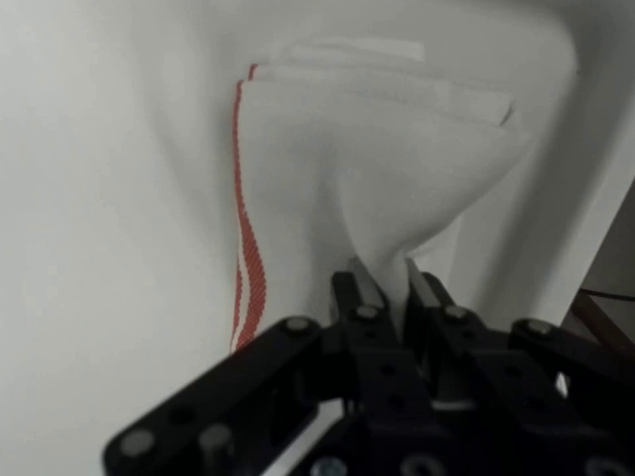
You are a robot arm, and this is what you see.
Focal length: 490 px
(1) From the camera, how far is the surface at <256, 215>? Report lengths in meters. Digits only.
Solution: 0.167
(2) Distance of the surface at <256, 215> relative to the surface at <362, 323>? Report lengths in meters. Digits only.
Solution: 0.060
(3) How far off is the surface at <587, 300> from whoever took this picture? Report lengths in meters. Digits only.
Solution: 1.016
(4) Estimate depth: the surface at <54, 192>. Report lengths in meters. Digits only.
Solution: 0.221
(5) Depth check: is the surface at <362, 323> in front of the surface at <576, 213> from the camera's point of view? True or false?
Solution: True
